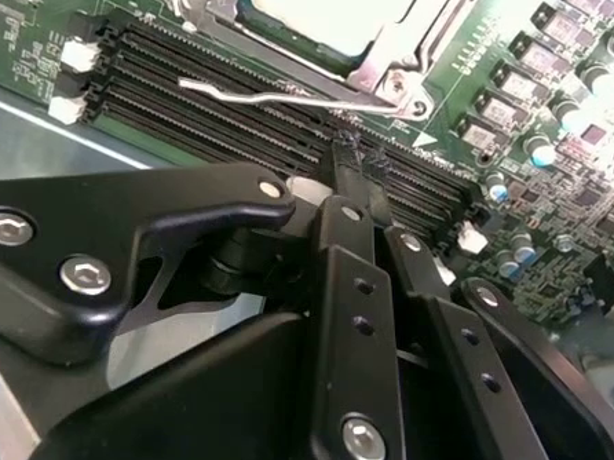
measured depth of the cpu cover at x=424, y=15 (centimetres) ... 16
estimated depth of the surface at x=220, y=402 (centimetres) ... 7
which farther the surface at x=167, y=417 or the surface at x=534, y=30 ... surface at x=534, y=30
the surface at x=437, y=351 or the surface at x=295, y=159 farther away ... surface at x=295, y=159
